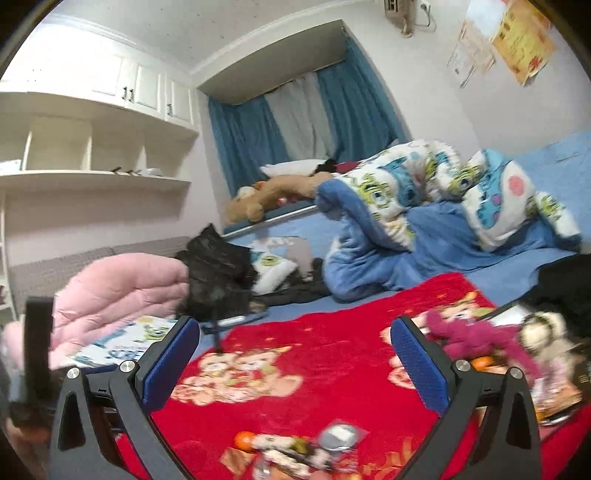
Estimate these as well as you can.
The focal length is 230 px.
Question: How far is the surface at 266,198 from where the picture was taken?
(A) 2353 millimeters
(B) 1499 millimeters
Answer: B

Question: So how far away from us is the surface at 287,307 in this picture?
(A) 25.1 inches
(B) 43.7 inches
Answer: B

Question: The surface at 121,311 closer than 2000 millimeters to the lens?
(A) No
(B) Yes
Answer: B

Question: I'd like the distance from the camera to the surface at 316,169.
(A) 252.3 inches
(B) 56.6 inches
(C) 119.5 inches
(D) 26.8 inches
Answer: B

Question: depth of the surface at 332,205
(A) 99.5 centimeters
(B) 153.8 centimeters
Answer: A

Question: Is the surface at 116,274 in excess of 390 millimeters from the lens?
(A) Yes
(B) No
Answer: A

